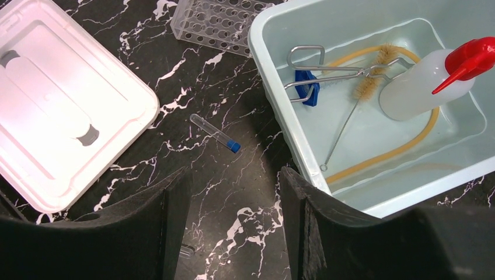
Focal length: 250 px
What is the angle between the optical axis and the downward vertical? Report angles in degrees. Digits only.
11
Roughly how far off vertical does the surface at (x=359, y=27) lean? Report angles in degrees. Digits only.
3
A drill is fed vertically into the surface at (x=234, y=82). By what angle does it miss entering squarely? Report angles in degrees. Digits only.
0
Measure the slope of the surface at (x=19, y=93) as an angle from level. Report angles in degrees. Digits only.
0
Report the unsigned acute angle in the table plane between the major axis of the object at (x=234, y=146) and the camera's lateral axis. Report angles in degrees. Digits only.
36
